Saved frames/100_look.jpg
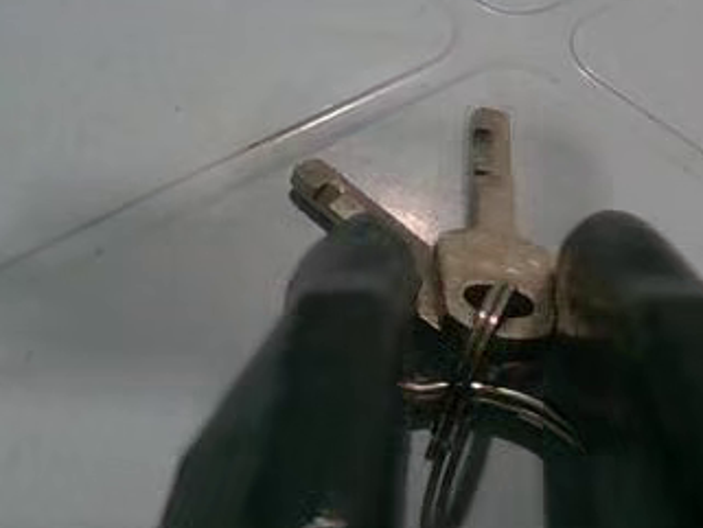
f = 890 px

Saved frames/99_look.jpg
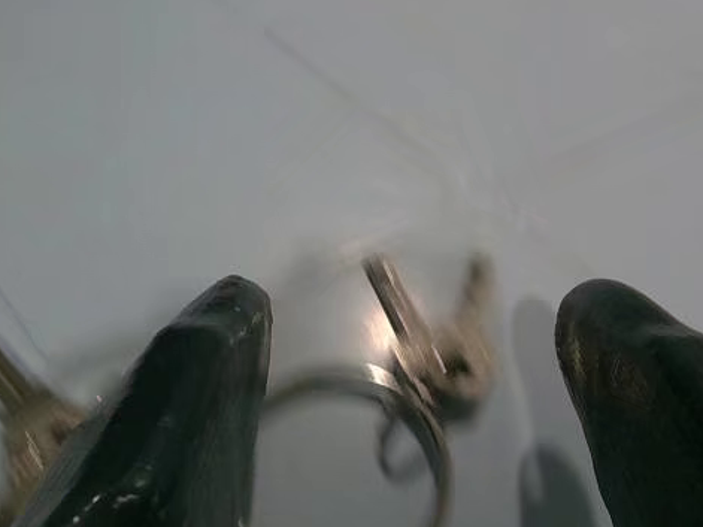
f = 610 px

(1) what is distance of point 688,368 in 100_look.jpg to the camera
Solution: 7.4 cm.
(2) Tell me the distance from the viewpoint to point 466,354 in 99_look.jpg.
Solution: 12.4 cm.
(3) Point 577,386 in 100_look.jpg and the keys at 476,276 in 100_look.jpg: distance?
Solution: 2.0 cm.
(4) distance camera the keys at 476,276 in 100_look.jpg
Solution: 11.5 cm.
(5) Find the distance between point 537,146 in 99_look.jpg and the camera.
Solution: 17.5 cm.
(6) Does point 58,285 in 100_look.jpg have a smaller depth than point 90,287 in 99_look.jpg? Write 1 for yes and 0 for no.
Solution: 1
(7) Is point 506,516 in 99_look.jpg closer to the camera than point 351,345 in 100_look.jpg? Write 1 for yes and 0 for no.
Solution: 0
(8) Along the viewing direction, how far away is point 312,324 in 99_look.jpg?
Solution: 12.8 cm.
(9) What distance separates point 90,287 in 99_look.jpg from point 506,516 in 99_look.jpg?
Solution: 9.6 cm.
